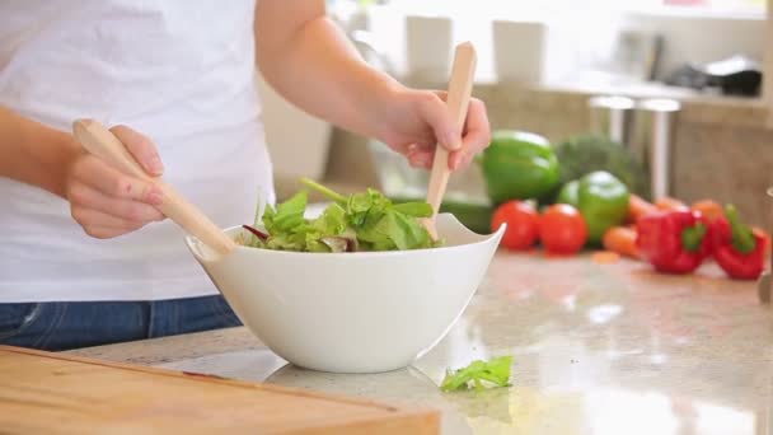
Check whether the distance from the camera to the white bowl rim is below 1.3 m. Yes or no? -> No.
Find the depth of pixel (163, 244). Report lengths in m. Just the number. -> 2.01
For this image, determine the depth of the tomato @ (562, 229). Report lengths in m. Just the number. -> 2.58
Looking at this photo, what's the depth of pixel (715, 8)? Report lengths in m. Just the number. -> 3.05
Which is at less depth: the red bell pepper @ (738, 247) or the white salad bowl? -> white salad bowl
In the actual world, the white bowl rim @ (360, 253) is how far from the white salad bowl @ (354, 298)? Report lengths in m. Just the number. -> 0.04
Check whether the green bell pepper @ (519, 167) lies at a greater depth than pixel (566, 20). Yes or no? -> No.
